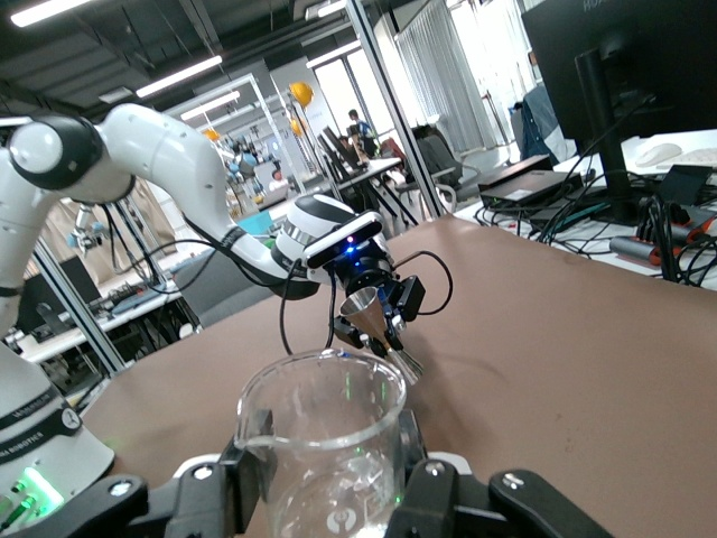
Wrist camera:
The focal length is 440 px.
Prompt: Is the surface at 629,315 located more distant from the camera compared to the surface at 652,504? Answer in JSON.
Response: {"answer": true}

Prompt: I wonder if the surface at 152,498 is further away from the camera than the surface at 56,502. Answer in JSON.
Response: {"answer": false}

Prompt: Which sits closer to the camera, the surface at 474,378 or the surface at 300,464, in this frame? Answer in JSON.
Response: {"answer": "surface at 300,464"}

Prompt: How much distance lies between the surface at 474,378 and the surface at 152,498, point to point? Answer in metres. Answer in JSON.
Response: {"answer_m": 0.533}

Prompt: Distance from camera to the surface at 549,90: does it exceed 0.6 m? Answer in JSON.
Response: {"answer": true}

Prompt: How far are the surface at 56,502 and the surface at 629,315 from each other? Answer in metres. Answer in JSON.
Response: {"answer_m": 0.919}

